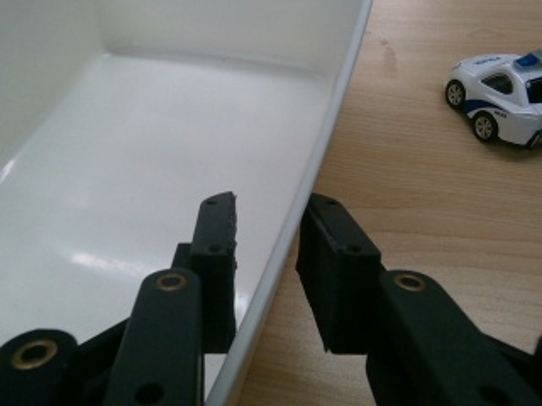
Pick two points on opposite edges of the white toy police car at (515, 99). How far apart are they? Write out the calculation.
Actual size: about 4.4 cm
Endpoints: (512, 55), (520, 145)
Size in the image = sqrt((520 - 512)^2 + (145 - 55)^2) = 90 px
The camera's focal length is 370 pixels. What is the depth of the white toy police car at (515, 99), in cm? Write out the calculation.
Depth = focal length * actual size / size in the image = 370 * 4.4 / 90 = 18.1 cm
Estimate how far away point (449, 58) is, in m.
0.237
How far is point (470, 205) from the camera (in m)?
0.178
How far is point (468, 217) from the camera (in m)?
0.175
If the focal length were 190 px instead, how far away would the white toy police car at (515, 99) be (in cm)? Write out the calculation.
Depth = focal length * actual size / size in the image = 190 * 4.4 / 90 = 9.3 cm
